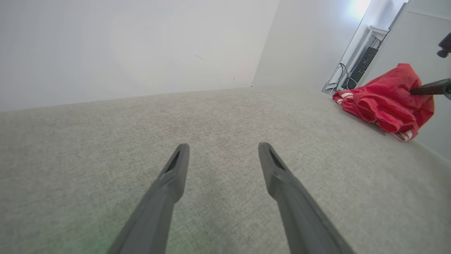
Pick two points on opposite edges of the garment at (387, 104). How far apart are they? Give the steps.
Real size ~ 13.6 cm
Endpoints: (370, 81), (412, 138)
Size in the image = sqrt((412 - 370)**2 + (138 - 81)**2) = 71 px
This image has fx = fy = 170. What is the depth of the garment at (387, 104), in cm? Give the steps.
Depth = focal length * real size / size in the image = 170 * 13.6 / 71 = 32.6 cm
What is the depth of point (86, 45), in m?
0.28
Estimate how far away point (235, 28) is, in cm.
47.6
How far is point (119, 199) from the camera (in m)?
0.10
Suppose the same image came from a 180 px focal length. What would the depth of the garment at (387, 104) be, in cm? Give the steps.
Depth = focal length * real size / size in the image = 180 * 13.6 / 71 = 34.5 cm
